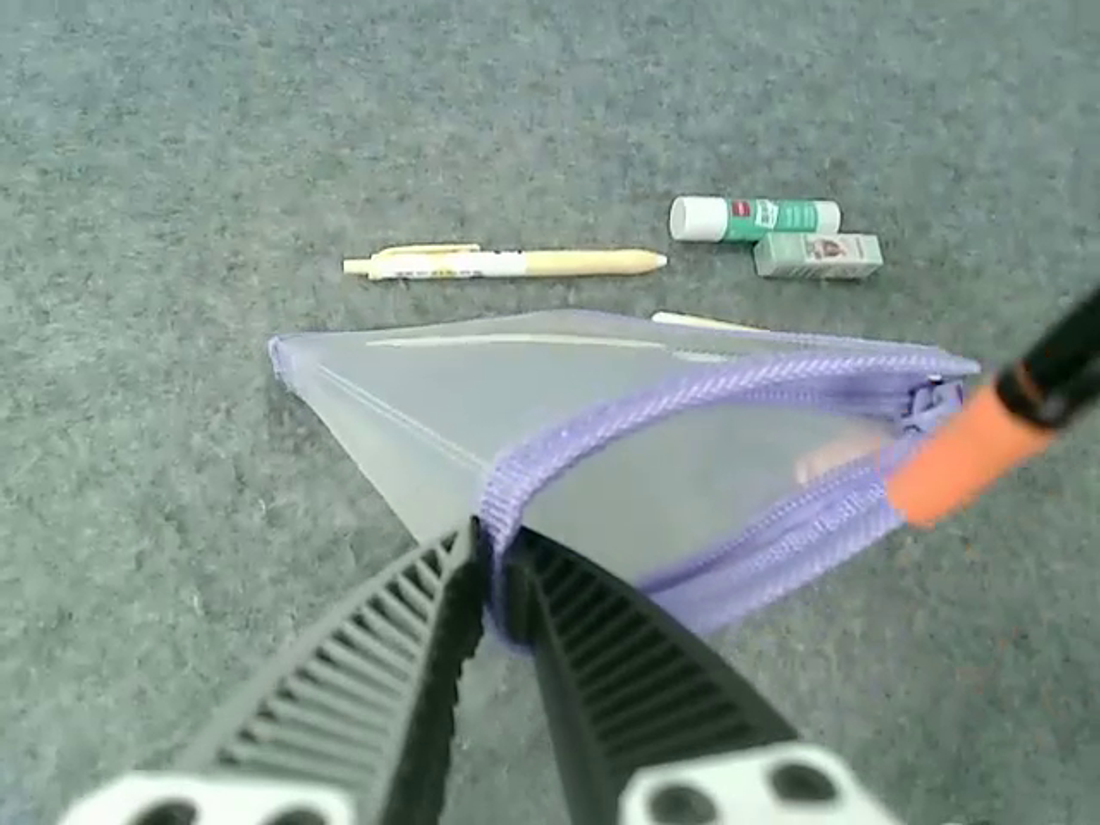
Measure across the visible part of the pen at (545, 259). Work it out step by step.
True size ≈ 14.4 cm
Edge pixels: (344, 263), (664, 257)
Apparent size = √((664 − 344)² + (263 − 257)²) = 320 px
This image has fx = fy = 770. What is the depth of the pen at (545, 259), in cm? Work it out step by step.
Distance from the camera = focal length × true size ÷ apparent size = 770 × 14.4 ÷ 320 = 34.6 cm
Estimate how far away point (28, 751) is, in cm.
24.7
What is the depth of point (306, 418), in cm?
30.4
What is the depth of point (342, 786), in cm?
7.7
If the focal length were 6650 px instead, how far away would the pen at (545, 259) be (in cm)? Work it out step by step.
Distance from the camera = focal length × true size ÷ apparent size = 6650 × 14.4 ÷ 320 = 299.2 cm
